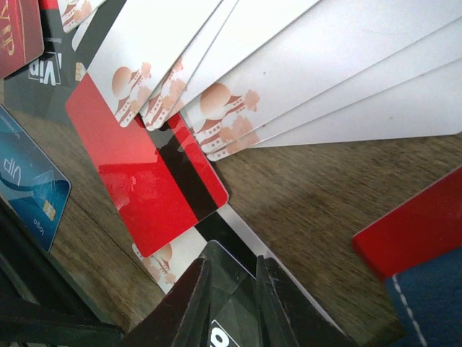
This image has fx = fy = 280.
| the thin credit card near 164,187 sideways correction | Left by 28 mm. |
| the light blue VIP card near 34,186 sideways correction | Left by 120 mm. |
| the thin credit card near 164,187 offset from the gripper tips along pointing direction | 28 mm. |
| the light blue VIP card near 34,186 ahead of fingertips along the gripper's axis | 75 mm. |
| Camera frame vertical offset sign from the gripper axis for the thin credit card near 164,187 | Up. |
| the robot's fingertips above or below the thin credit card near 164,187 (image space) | Below. |
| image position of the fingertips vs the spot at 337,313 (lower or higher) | Higher. |
